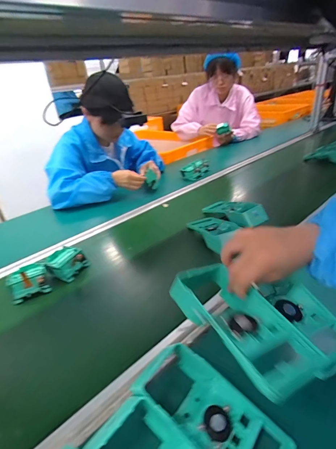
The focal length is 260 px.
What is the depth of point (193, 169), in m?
1.079
